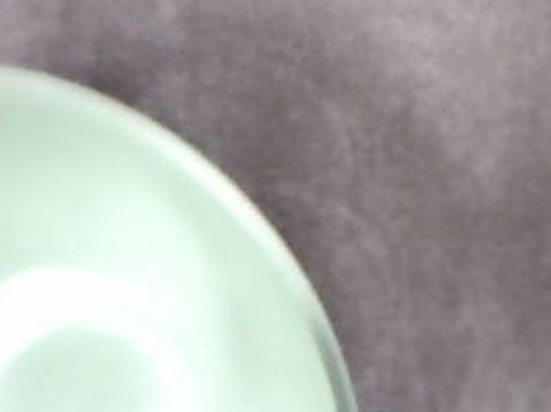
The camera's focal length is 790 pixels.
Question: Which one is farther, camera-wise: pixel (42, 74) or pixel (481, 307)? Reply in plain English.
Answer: Looking at pixel (42, 74) and pixel (481, 307), the one further back is pixel (42, 74).

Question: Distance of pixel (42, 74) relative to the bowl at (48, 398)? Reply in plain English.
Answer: Measured point to point, the bowl at (48, 398) and pixel (42, 74) are 8.2 centimetres apart.

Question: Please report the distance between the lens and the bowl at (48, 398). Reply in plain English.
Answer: The camera sees the bowl at (48, 398) at a depth of 17.4 centimetres.

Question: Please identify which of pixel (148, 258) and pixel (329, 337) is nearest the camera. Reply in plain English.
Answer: Looking at pixel (148, 258) and pixel (329, 337), the camera sits closer to pixel (329, 337).

